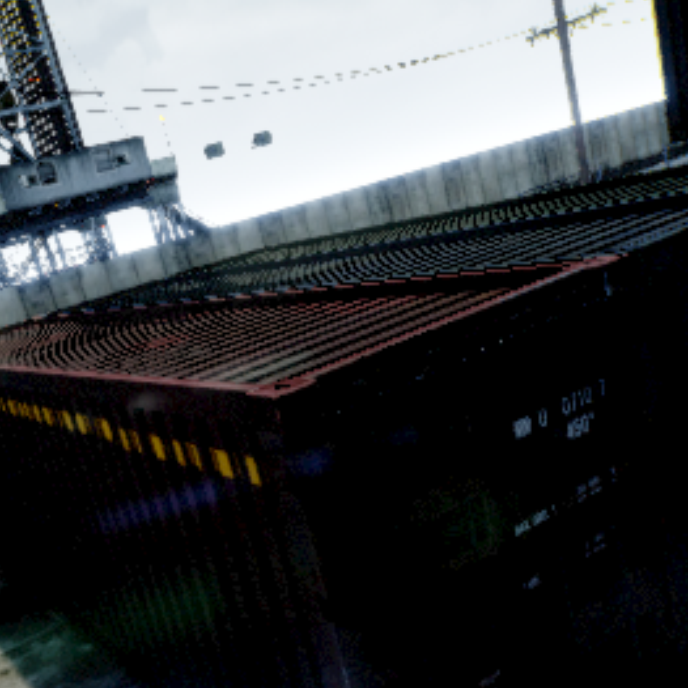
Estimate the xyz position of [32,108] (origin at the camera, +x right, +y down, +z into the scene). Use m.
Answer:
(-14.48, -10.73, 37.96)

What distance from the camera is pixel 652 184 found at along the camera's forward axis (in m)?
10.5

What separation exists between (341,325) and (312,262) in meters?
6.05

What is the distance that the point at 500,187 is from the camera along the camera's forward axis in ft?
150

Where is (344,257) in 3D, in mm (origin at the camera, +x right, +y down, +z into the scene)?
(-89, -1115, 11579)

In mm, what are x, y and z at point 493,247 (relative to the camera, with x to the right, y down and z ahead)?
(1374, -899, 8639)

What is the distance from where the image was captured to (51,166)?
34743mm

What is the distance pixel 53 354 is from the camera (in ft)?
29.7

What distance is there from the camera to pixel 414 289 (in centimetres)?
670

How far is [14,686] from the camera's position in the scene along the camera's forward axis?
7.65 metres

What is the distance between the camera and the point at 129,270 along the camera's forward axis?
33.0 meters

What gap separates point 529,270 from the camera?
5.81 meters

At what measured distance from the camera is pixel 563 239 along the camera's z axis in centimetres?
788
